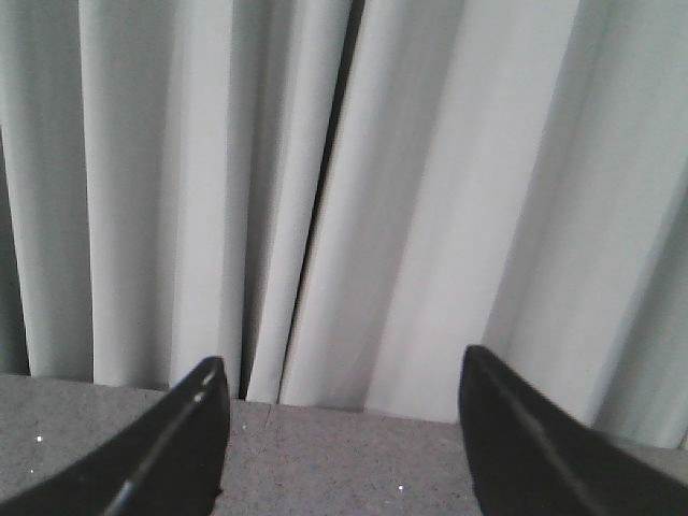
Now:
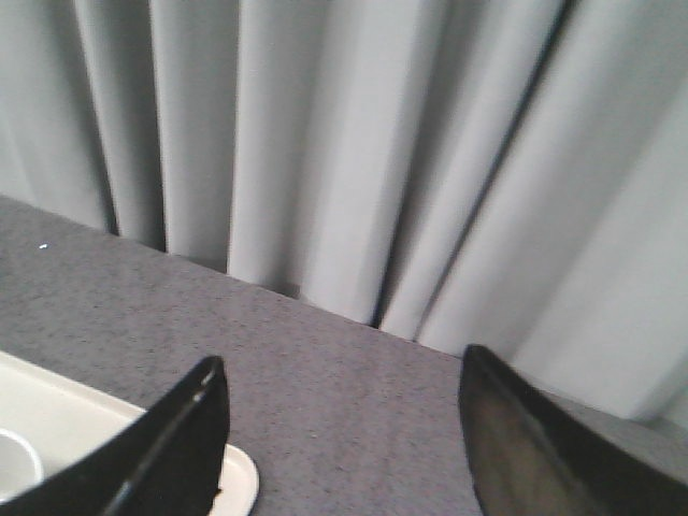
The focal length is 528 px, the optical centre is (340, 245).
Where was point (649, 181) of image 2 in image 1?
[416, 229]
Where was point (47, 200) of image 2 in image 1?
out of view
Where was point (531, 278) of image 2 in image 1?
[357, 323]
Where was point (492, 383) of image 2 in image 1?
on the gripper
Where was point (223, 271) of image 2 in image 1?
[88, 381]
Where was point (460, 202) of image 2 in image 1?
[283, 269]
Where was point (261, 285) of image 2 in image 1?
[128, 386]
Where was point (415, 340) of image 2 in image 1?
[277, 401]
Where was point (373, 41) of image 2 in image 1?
[187, 157]
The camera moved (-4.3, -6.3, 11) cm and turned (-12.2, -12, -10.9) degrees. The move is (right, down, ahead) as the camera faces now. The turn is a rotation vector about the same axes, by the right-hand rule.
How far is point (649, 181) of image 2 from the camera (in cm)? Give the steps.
In image 1: (416, 229)
Lens distortion: small
Without the rotation = (416, 229) rotated by (12.2, 12, 10.9) degrees = (551, 137)
Shift in x = 551 - 649 = -98 px
Pixels from centre = 551 - 340 = 211 px
Depth = (focal length * move right - pixels from centre * move ahead) / shift = (528 * (-4.3) - 211 * 11) / (-98) = (-2270.4 - 2321) / (-98) = -4591.4 / (-98) = 46.9 cm
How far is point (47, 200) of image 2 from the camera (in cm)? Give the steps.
In image 1: out of view, so can't triangulate
Estimated depth: about 67.8 cm
